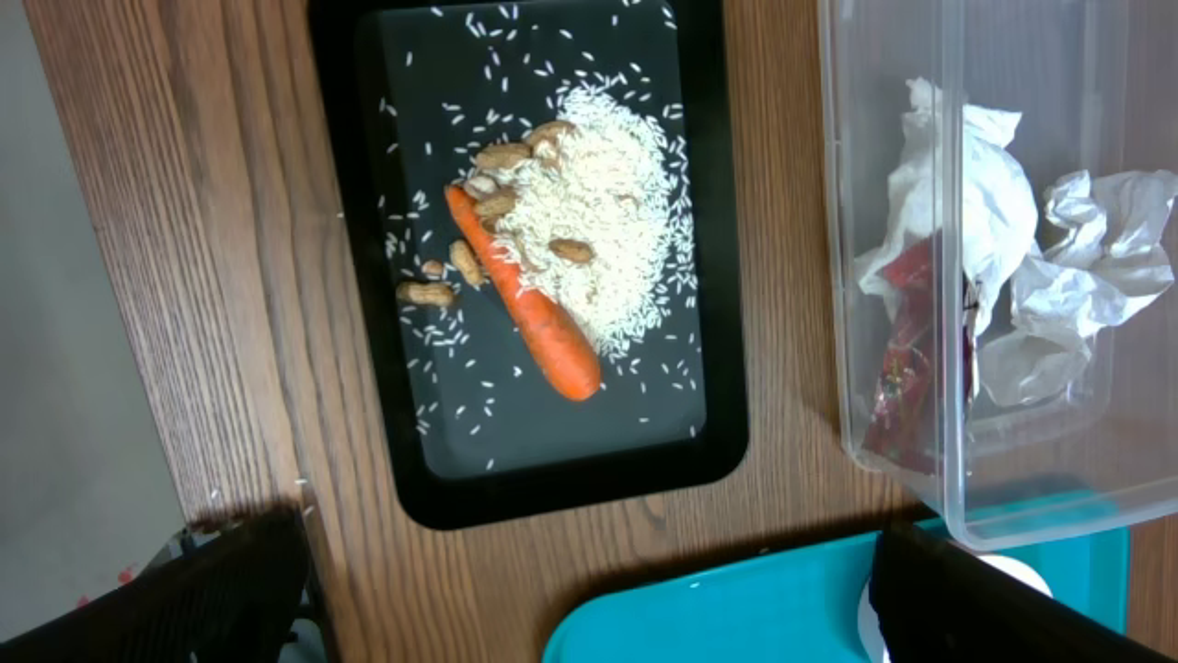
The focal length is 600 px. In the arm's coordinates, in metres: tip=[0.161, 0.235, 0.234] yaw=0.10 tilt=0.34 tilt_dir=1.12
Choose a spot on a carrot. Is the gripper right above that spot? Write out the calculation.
Carrot: at (562, 352)
Going straight down, the gripper lands at: (510, 324)
Gap right in the image ~ 0.026 m
Gap up in the image ~ -0.012 m
Image right, in the arm's axes = (cos(yaw), sin(yaw)) = (cos(0.10), sin(0.10)) = (0.995, 0.100)
Image up, in the arm's axes = (-sin(yaw), cos(yaw)) = (-0.100, 0.995)
Move = gap right * image right + gap up * image up = 0.026 * (0.995, 0.100) + (-0.012) * (-0.100, 0.995) = (0.027, -0.009) m
Goal = tip + move = (0.161, 0.235) + (0.027, -0.009) = (0.188, 0.226) m
Length of the move = sqrt(0.027**2 + (-0.009)**2) = 0.028 m
Lined up (within 0.02 m)? 0.028 >= 0.02, so no
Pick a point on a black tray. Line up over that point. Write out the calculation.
Black tray: at (558, 453)
Going straight down, the gripper lands at: (510, 324)
Gap right in the image ~ 0.028 m
Gap up in the image ~ -0.076 m
Image right, in the arm's axes = (cos(yaw), sin(yaw)) = (cos(0.10), sin(0.10)) = (0.995, 0.100)
Image up, in the arm's axes = (-sin(yaw), cos(yaw)) = (-0.100, 0.995)
Move = gap right * image right + gap up * image up = 0.028 * (0.995, 0.100) + (-0.076) * (-0.100, 0.995) = (0.035, -0.073) m
Goal = tip + move = (0.161, 0.235) + (0.035, -0.073) = (0.196, 0.162) m
Length of the move = sqrt(0.035**2 + (-0.073)**2) = 0.081 m
Lined up before the move (within 0.02 m)? 0.081 >= 0.02, so no
